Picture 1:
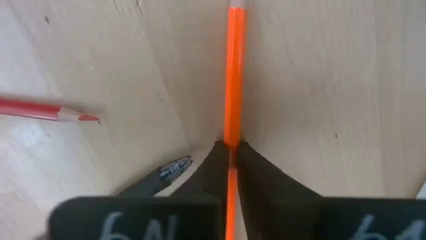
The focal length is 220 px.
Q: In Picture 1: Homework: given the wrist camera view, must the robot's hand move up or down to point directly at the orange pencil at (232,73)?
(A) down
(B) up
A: (B)
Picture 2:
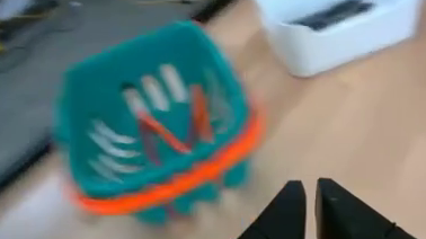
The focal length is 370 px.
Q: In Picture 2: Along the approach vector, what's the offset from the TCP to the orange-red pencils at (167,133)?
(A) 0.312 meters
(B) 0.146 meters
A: (A)
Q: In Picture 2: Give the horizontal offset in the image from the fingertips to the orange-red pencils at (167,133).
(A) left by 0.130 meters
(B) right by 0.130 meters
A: (A)
